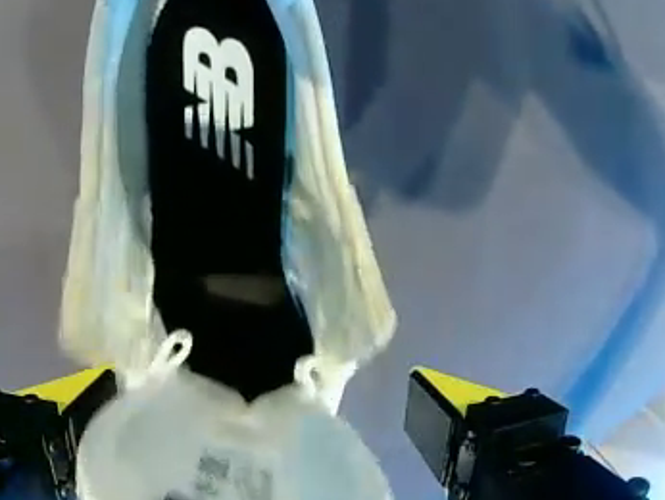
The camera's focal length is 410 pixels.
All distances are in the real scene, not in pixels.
The direct distance between the spot at pixel (517, 379) and the spot at pixel (235, 147) works out to 0.32 m.
Along the camera's viewing axis, the spot at pixel (235, 147) is 0.15 m out.
Measured from the camera, the spot at pixel (517, 379) is 0.33 m away.
The image puts the spot at pixel (400, 387) at a depth of 0.28 m.
Measured from the camera, the spot at pixel (594, 137) is 0.26 m away.
The camera is separated from the spot at pixel (487, 322) by 0.29 m.
From where the picture was taken, the spot at pixel (87, 247) is about 0.10 m away.
The z-distance from the camera to the spot at pixel (31, 335) is 0.19 m.
